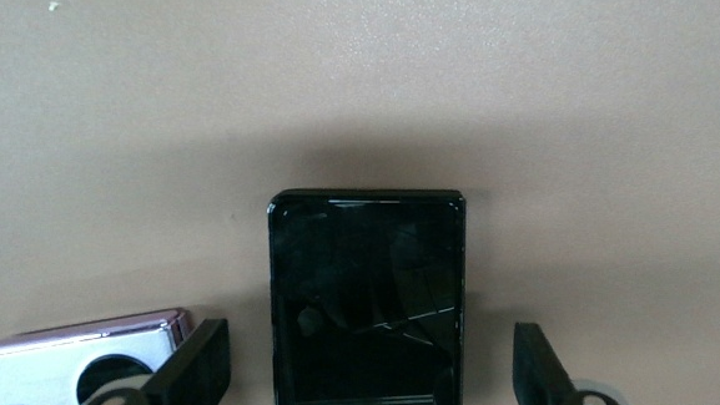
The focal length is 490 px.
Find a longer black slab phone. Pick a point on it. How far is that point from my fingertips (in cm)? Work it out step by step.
Where the fingertips would meet: at (372, 332), depth ≈ 16.4 cm
Longer black slab phone: at (367, 262), depth ≈ 17.2 cm
Ahead = object depth − fingertip depth = 17.2 − 16.4 = 0.8 cm
Right of the fingertips ≈ -0.2 cm
Down from the fingertips ≈ -2.2 cm
Total distance = √(ahead² + right² + down²) = √(0.8² + (-0.2)² + (-2.2)²) = 2.3 cm
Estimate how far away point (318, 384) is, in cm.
17.8
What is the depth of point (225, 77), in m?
0.175
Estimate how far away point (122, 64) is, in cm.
17.5
